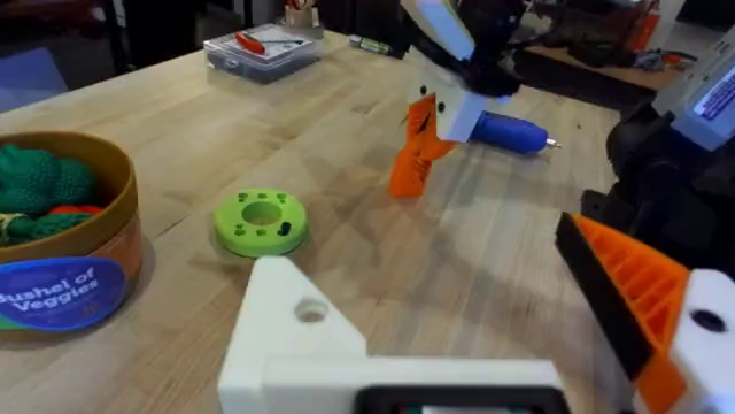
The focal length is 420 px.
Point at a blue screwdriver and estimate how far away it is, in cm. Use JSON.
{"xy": [511, 132], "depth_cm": 61.6}
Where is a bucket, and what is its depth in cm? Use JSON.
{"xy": [69, 259], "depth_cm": 25.3}
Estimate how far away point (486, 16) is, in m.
0.361
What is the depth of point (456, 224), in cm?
46.7
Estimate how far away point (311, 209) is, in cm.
45.3
